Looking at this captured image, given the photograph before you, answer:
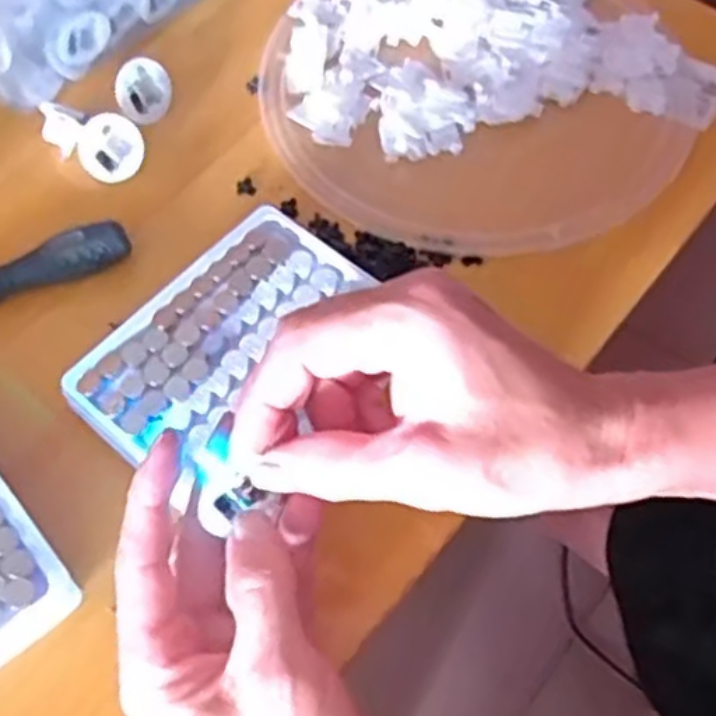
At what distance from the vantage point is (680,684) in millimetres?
616

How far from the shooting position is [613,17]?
21.11 inches

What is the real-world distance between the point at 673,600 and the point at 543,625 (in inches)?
11.00

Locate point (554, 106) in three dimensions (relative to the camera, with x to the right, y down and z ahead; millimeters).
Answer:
(103, -132, 499)

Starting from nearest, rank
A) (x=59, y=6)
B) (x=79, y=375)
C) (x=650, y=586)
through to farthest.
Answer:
(x=79, y=375) < (x=59, y=6) < (x=650, y=586)

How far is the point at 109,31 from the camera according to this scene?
49.5 cm

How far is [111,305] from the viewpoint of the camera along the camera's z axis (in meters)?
0.434

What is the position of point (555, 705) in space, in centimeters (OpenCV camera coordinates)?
(17.5, 30.9, 81.1)

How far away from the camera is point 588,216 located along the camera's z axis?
47.0 centimetres

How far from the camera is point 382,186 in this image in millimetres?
470

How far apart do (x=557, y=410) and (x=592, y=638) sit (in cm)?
60.3

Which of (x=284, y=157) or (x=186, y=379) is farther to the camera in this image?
(x=284, y=157)

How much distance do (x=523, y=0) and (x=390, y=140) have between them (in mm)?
123

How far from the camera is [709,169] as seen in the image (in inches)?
19.36

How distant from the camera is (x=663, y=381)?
0.335 meters

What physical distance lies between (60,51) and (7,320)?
6.21 inches

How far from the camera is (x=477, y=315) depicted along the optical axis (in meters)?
0.296

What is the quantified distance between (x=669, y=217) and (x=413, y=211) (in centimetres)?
13.1

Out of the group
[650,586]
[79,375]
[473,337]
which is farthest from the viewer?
[650,586]

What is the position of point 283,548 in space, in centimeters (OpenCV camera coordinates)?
(-2.5, 6.5, 30.6)

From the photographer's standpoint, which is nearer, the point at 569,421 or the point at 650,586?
the point at 569,421

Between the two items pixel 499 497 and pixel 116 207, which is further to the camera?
pixel 116 207

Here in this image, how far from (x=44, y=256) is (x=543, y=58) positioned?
0.282 m
